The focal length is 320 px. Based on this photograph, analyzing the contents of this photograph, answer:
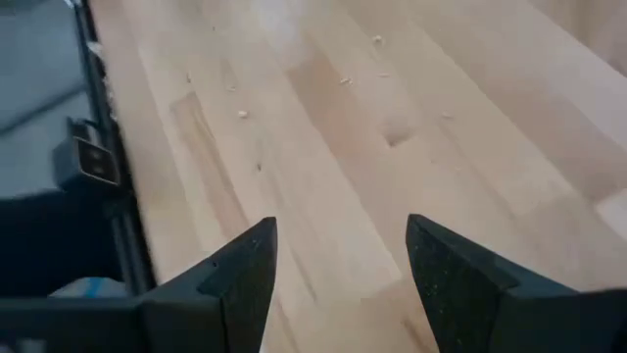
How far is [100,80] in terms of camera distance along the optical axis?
1.309 feet

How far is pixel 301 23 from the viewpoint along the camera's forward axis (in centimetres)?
35.8

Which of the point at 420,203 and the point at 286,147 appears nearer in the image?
the point at 420,203

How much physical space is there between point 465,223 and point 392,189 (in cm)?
6.0

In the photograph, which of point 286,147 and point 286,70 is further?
point 286,70

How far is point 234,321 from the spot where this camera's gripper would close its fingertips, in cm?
5.5

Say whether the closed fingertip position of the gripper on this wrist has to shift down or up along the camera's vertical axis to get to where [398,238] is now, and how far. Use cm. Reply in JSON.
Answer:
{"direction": "down", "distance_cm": 2.9}

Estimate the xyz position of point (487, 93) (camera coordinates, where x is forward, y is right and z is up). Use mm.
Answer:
(274, 150, 72)

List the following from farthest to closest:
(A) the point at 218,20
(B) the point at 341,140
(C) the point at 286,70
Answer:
(A) the point at 218,20, (C) the point at 286,70, (B) the point at 341,140

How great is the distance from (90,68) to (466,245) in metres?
0.493

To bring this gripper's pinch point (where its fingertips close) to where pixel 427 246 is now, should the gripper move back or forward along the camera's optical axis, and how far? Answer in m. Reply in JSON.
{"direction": "back", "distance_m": 0.019}

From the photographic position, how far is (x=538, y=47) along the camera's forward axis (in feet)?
0.912

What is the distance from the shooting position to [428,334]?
0.718 ft

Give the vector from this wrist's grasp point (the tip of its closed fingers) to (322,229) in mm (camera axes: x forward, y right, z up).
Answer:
(154, -3, -25)

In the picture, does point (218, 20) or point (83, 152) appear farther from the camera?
point (218, 20)

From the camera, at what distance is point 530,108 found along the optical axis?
26.0 centimetres

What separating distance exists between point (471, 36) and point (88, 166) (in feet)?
1.233

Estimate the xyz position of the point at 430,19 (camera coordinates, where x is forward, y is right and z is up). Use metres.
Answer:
(0.317, 0.117, 0.157)

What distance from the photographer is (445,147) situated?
0.265 meters

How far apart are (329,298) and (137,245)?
7.28 inches

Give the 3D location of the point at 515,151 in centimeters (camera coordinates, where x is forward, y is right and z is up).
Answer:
(25.0, 15.9, 2.0)

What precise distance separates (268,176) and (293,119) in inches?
2.43

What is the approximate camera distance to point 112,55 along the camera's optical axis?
0.417 metres

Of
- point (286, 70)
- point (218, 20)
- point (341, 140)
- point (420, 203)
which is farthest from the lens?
point (218, 20)

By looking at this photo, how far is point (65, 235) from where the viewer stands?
325mm

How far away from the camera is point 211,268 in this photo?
68 millimetres

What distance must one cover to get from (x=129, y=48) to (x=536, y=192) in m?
0.478
